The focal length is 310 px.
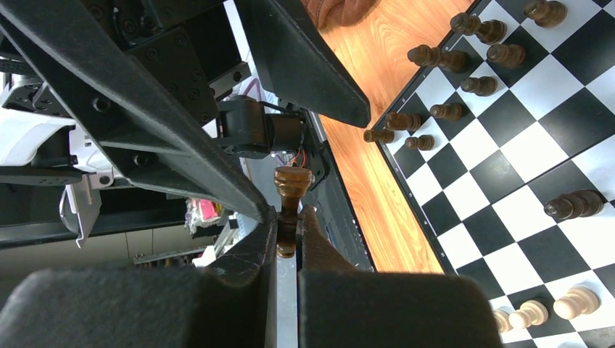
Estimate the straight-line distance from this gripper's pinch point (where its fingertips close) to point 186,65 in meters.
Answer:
0.09

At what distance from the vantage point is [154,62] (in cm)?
13.8

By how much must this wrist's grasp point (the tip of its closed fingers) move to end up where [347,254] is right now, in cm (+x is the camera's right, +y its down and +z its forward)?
(6.7, 9.7, 29.2)

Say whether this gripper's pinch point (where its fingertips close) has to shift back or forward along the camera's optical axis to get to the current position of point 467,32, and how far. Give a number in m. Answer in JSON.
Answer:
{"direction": "forward", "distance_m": 0.070}

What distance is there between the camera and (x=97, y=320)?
0.03 meters

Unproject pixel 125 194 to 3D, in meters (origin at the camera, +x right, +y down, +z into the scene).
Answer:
(-1.739, 0.218, 3.004)

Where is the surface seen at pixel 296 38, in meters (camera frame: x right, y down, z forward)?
(-0.004, -0.058, 0.136)

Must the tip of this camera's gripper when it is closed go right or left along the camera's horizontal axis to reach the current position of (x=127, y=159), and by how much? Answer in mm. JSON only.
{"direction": "left", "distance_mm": 74}

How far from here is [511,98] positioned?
229mm

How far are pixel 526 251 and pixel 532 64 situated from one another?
133mm

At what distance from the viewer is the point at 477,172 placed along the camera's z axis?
0.26m

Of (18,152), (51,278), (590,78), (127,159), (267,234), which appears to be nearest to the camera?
(51,278)

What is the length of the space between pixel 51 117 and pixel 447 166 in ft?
1.14

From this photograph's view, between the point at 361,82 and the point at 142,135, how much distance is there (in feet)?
1.06

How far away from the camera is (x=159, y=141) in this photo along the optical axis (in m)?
0.12

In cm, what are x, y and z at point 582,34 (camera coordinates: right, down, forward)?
(17.2, -8.5, 19.2)

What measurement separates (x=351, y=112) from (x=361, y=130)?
0.27 metres

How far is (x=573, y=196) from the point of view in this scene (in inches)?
7.30

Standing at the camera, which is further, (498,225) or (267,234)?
(498,225)

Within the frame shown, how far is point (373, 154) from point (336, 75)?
0.27m

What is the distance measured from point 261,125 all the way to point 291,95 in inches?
11.96

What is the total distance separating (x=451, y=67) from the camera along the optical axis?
0.847 ft

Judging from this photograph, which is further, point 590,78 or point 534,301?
point 534,301

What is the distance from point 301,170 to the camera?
0.455ft

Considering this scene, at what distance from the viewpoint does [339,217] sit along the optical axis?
1.500 feet

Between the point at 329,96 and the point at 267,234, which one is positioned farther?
the point at 329,96

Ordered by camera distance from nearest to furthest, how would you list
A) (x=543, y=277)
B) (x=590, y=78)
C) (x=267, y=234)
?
(x=267, y=234), (x=590, y=78), (x=543, y=277)
